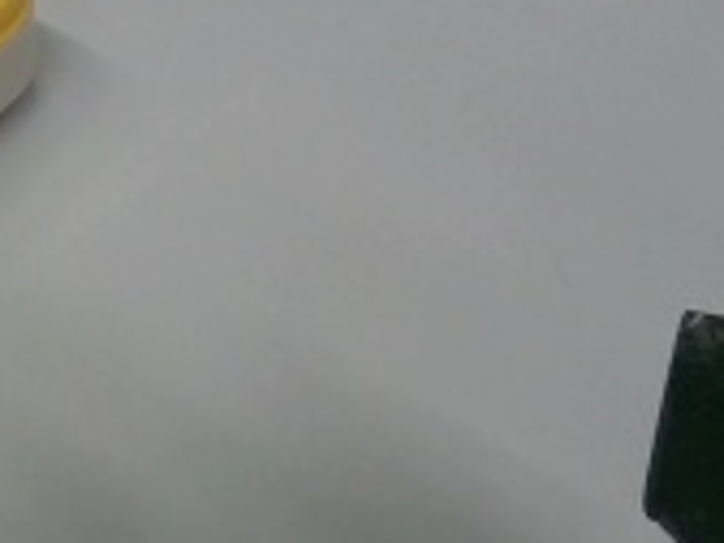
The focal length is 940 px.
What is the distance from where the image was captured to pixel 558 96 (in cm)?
27.5

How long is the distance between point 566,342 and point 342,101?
0.087 metres

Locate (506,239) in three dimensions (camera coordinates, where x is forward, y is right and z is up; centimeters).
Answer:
(23.9, 3.4, 0.8)

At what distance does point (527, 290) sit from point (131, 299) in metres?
0.093

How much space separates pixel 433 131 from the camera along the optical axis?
0.841ft

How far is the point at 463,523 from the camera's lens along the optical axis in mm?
191

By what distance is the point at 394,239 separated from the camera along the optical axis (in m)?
0.232

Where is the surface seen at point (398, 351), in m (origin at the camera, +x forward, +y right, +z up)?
(0.212, 0.007, -0.018)

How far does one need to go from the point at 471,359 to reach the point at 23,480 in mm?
101

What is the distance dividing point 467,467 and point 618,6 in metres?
0.171

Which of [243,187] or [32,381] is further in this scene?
[243,187]

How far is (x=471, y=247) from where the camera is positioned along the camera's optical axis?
0.235 meters

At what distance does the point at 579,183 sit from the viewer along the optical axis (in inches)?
10.10

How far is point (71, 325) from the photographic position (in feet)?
0.644

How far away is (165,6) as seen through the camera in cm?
26.5

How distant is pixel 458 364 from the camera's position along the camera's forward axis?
214 millimetres

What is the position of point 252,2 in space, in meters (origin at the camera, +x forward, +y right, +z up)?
(0.274, -0.033, 0.078)

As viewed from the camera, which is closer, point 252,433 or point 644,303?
point 252,433

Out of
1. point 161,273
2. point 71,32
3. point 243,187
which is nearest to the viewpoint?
point 161,273

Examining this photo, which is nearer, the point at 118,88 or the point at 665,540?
the point at 665,540

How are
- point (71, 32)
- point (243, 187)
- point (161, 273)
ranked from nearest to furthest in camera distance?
point (161, 273) < point (243, 187) < point (71, 32)

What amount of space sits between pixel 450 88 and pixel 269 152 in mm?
59

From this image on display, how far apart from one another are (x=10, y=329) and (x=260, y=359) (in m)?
0.055
